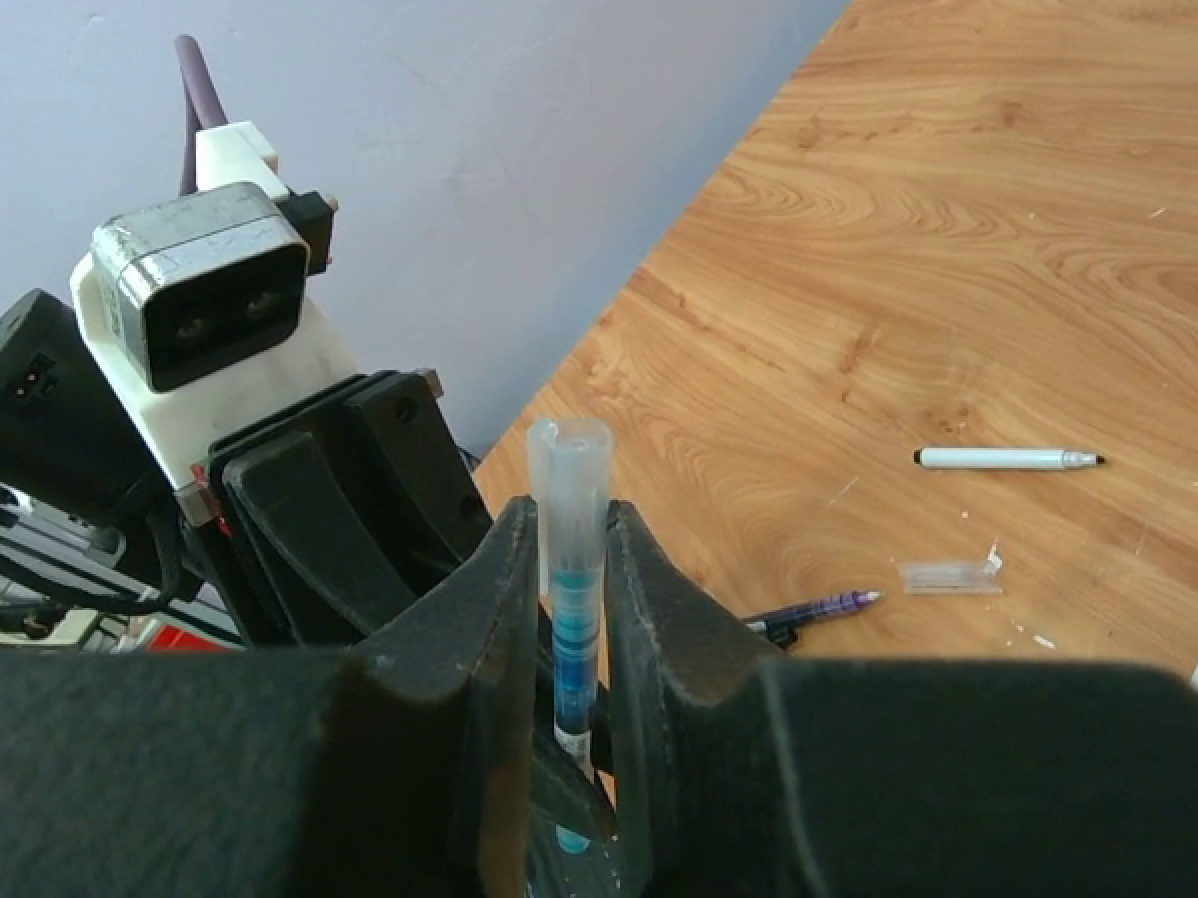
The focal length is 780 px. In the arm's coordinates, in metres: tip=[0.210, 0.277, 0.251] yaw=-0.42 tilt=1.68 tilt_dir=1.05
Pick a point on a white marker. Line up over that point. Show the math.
White marker: at (1011, 459)
Spot straight below the gripper: (1054, 857)
Offset right in the picture: about 0.053 m, ignoring height (the point only appears left of the landing spot because of the viewpoint)
Offset up in the picture: about 0.151 m
Picture right, in the arm's axes = (cos(yaw), sin(yaw)) = (cos(-0.42), sin(-0.42)) = (0.913, -0.408)
Picture up, in the arm's axes = (-sin(yaw), cos(yaw)) = (0.408, 0.913)
Move = offset right * picture right + offset up * picture up = 0.053 * (0.913, -0.408) + 0.151 * (0.408, 0.913) = (0.110, 0.116) m
New position = tip + move = (0.210, 0.277) + (0.110, 0.116) = (0.320, 0.393) m
Distance to move = sqrt(0.110^2 + 0.116^2) = 0.160 m
Already lined up (within 0.02 m)? 0.160 >= 0.02, so no
